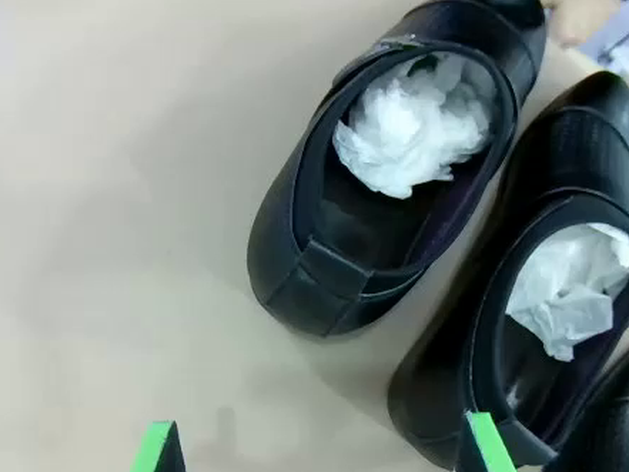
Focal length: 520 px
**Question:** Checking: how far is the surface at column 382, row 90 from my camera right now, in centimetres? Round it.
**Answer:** 22 cm

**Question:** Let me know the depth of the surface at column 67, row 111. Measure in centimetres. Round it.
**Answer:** 27 cm

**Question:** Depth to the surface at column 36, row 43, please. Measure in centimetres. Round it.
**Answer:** 27 cm

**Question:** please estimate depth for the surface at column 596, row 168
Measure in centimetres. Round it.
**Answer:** 24 cm

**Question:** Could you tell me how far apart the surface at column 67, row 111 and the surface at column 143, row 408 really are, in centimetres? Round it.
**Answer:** 17 cm

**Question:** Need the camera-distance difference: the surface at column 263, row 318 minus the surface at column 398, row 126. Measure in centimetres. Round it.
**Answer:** 3 cm

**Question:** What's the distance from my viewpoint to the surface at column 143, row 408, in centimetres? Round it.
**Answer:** 24 cm

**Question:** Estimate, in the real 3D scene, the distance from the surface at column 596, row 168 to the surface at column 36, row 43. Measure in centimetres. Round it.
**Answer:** 33 cm

